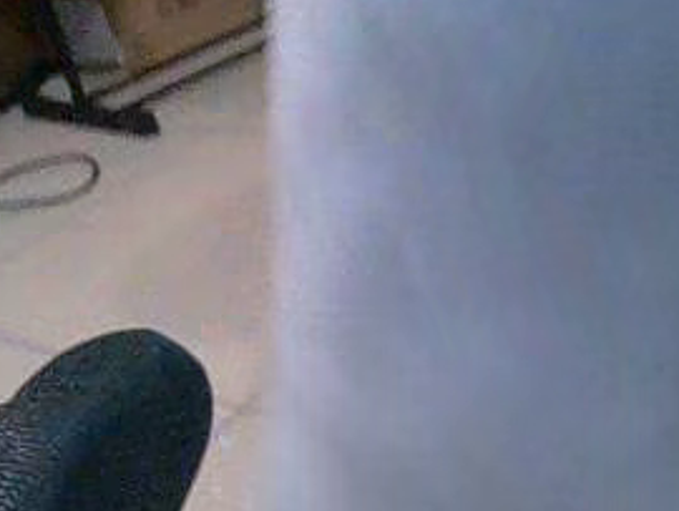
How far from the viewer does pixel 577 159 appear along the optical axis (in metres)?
0.22

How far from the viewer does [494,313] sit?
240mm

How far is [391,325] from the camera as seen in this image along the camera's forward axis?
251 mm

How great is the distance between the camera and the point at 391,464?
0.881ft

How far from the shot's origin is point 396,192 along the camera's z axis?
0.775 ft

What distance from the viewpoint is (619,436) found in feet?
0.80

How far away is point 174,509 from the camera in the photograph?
93mm

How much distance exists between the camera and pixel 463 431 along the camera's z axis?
0.26 meters
